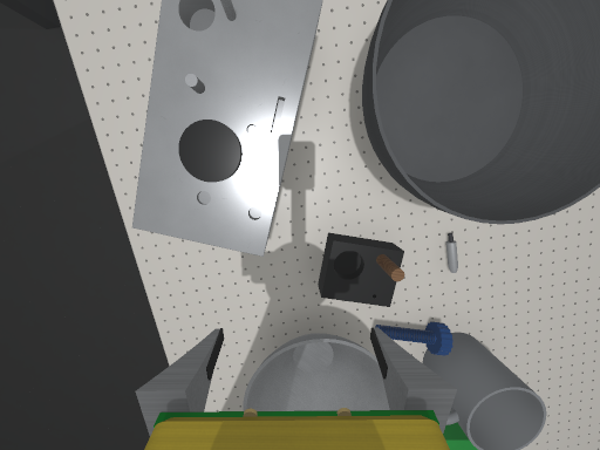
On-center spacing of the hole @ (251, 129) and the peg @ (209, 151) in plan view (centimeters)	3.8 cm
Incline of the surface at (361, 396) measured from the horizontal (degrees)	58 degrees
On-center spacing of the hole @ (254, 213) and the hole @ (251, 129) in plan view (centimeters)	7.1 cm
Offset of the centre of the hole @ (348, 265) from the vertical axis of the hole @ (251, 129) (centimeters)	16.6 cm
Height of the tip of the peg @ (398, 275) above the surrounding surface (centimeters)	4.4 cm
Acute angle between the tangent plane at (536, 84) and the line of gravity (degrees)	27 degrees
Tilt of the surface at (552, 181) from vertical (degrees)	10 degrees
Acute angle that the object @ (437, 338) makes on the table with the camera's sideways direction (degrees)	9 degrees
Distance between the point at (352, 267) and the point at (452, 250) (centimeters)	12.6 cm
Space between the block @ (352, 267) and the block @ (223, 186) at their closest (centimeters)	6.8 cm
